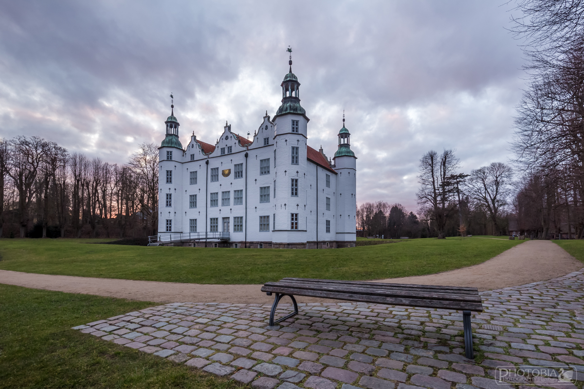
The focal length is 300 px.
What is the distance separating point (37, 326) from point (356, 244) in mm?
36479

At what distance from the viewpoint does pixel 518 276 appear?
979cm

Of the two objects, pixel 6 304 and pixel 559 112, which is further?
pixel 559 112

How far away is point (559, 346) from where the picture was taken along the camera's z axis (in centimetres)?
390

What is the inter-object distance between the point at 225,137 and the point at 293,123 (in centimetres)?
929

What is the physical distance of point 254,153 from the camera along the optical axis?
1233 inches

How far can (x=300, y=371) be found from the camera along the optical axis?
3.35 meters

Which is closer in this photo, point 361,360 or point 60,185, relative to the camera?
point 361,360

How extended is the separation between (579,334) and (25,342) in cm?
830

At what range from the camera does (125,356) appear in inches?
152

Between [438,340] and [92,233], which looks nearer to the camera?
[438,340]

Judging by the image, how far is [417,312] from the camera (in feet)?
18.9

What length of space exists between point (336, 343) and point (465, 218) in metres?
57.8

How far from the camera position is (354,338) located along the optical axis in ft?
14.5

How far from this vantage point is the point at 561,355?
364cm

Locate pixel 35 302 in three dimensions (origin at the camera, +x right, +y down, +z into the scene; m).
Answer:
(-6.27, 2.64, 7.26)

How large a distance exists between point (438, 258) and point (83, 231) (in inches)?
2207

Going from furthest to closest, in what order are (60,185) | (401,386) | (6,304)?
1. (60,185)
2. (6,304)
3. (401,386)

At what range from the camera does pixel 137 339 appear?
14.8 ft

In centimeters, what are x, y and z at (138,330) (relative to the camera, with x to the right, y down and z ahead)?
(-255, 226, 492)

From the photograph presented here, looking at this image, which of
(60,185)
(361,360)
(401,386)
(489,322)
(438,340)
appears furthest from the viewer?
(60,185)

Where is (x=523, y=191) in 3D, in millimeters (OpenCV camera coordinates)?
(25038, -290, 32094)

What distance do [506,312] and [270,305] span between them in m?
4.64
